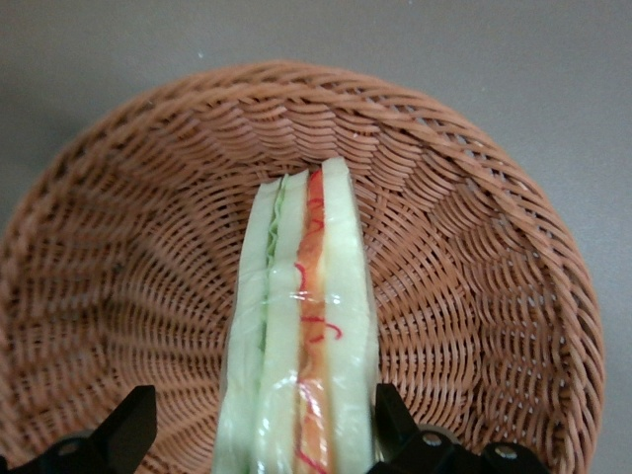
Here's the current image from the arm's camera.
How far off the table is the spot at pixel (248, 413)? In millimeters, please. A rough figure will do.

98

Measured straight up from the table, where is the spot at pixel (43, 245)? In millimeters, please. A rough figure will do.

49

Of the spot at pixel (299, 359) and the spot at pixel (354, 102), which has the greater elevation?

spot at pixel (299, 359)

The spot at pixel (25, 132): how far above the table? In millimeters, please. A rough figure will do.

0

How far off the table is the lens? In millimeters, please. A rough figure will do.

220

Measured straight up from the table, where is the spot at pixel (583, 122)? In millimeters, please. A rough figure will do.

0

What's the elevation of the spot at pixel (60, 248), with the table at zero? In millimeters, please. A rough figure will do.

42

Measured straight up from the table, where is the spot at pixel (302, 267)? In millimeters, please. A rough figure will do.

73

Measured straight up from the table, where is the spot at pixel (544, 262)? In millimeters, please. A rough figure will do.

56

